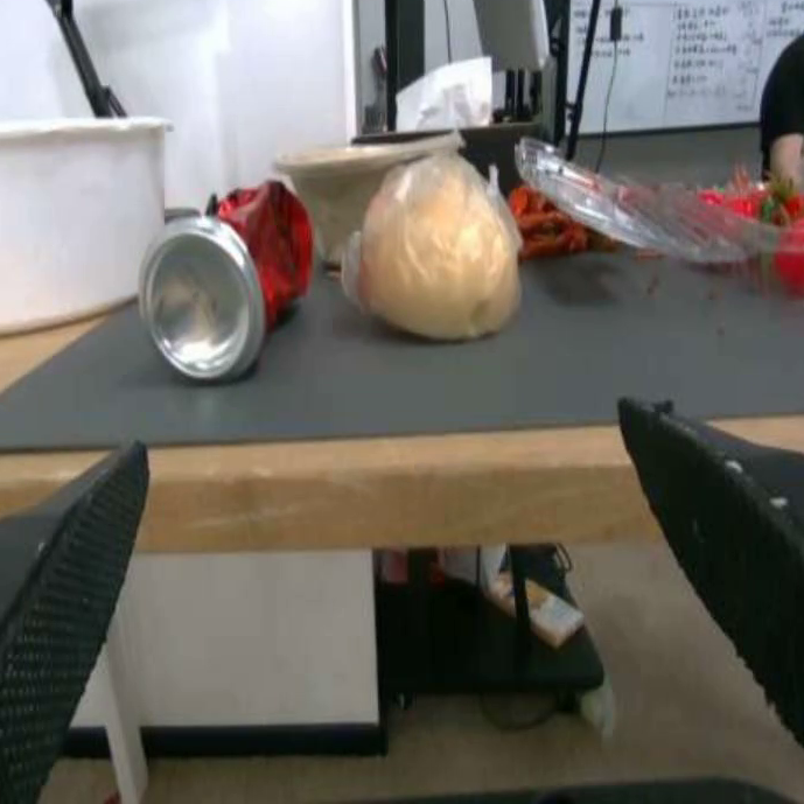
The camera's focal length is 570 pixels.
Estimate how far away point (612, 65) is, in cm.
240.8
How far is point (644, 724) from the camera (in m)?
1.078
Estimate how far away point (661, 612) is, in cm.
132.1
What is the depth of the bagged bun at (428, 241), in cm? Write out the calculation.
True span ≈ 7.7 cm
Opposite edges: (366, 216), (518, 278)
Apparent span = √((518 - 366)² + (278 - 216)²) = 164 px
Depth = focal length × true span / apparent span = 570 × 7.7 / 164 = 26.8 cm
